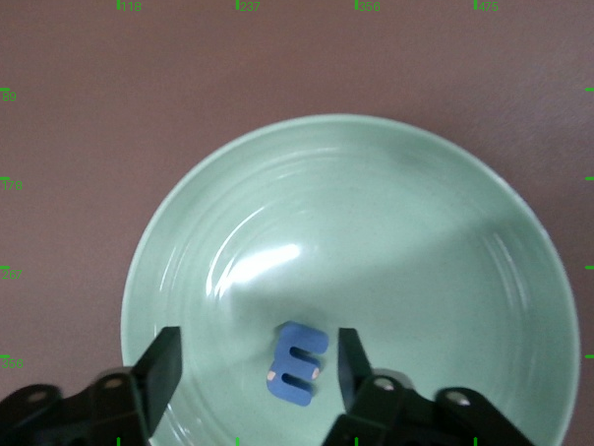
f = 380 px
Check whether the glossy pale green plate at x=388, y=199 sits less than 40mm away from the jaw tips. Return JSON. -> {"answer": false}
